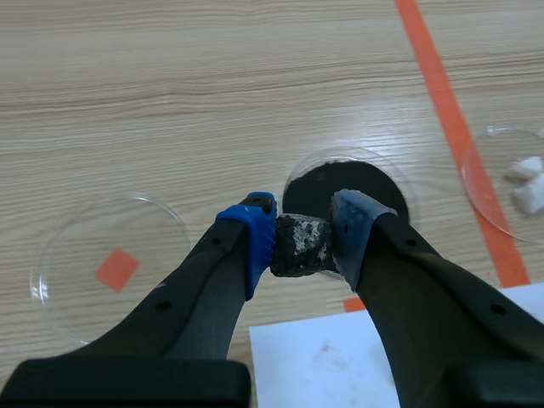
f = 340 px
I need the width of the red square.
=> 19 mm
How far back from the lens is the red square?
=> 203 mm
